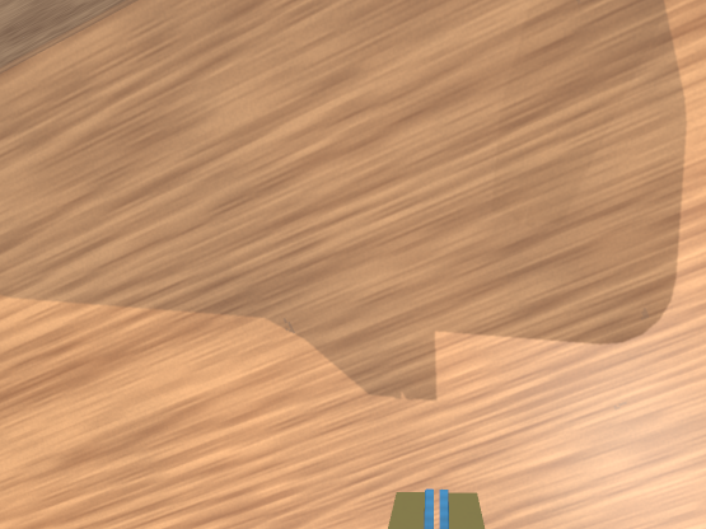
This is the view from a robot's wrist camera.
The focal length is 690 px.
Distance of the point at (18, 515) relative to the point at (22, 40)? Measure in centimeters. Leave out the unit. 107.6
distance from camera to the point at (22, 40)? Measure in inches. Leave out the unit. 43.9
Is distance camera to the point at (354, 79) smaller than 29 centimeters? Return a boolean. true
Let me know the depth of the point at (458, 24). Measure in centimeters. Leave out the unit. 15.2
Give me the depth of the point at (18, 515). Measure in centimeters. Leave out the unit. 20.5
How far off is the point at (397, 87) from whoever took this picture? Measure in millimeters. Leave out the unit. 157
